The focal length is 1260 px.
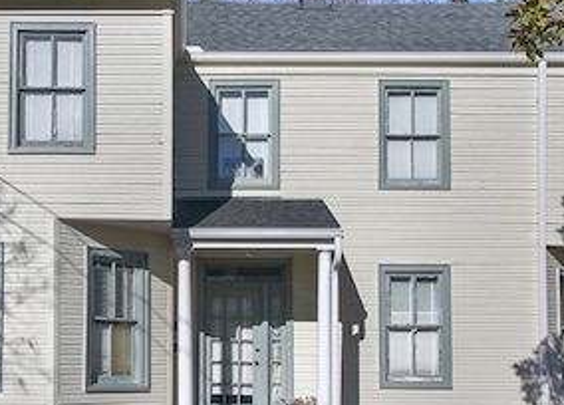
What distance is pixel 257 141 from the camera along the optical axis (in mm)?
17292

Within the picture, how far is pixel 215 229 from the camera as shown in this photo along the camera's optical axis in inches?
624

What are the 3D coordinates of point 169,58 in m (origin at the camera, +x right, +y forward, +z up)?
(-1.37, 15.19, 1.75)

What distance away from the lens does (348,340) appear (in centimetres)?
1725

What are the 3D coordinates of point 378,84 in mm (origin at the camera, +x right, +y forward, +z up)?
(1329, 17444, 1638)

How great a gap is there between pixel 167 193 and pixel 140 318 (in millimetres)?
1846

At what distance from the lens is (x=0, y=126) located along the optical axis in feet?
49.2

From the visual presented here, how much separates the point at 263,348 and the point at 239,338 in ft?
1.16

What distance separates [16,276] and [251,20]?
6.04 m

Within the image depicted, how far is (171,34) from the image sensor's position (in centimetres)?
1533

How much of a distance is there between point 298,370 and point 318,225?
7.44ft

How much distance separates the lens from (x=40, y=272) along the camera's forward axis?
49.1 feet

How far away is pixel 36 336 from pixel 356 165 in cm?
509

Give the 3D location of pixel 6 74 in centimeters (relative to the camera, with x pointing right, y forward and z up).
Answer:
(-334, 1504, 156)

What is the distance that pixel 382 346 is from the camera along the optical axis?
1733 centimetres

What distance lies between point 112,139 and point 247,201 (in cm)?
259

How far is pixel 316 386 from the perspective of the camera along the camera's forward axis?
16919mm

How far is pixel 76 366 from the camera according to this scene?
15.1 m

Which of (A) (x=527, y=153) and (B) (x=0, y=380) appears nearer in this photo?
(B) (x=0, y=380)
